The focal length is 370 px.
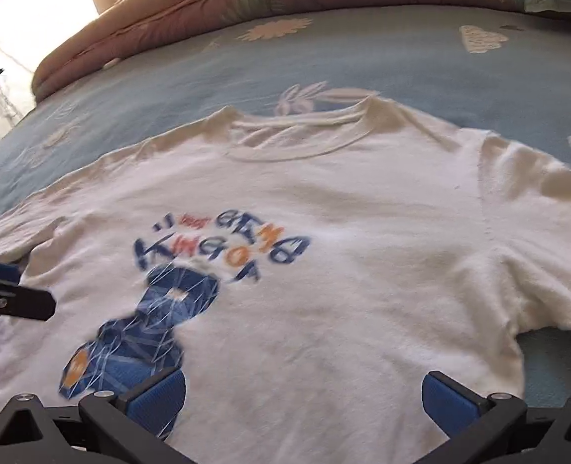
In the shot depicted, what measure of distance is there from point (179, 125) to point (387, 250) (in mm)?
270

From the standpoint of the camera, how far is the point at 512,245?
6.57 inches

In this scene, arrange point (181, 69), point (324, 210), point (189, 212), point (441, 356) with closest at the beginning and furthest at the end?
point (441, 356) → point (324, 210) → point (189, 212) → point (181, 69)

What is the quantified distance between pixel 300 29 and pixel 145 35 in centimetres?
55.5

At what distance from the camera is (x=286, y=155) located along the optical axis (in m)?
0.276

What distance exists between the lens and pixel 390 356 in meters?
0.152

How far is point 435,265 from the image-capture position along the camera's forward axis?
175 millimetres

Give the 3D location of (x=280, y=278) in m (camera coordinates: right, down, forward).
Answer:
(-0.003, 0.025, 0.197)

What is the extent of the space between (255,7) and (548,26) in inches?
23.80

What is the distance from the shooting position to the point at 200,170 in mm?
295

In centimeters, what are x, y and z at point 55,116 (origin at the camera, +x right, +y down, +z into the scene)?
(-43.2, -23.3, 58.1)

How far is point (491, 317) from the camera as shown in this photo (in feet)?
0.464

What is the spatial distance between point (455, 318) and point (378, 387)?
4.8 centimetres

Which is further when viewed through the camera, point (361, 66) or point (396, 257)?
point (361, 66)

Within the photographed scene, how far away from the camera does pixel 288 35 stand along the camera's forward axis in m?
0.505

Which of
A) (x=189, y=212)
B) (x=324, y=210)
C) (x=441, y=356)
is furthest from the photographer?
(x=189, y=212)

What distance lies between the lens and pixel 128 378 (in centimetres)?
17.9

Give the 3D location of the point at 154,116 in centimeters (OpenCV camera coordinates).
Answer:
(-15.4, -14.1, 40.7)

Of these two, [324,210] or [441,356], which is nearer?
[441,356]

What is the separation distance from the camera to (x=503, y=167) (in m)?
0.212

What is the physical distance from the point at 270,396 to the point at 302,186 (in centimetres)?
13.8

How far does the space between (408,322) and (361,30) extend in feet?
1.462

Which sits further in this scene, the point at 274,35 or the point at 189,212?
the point at 274,35
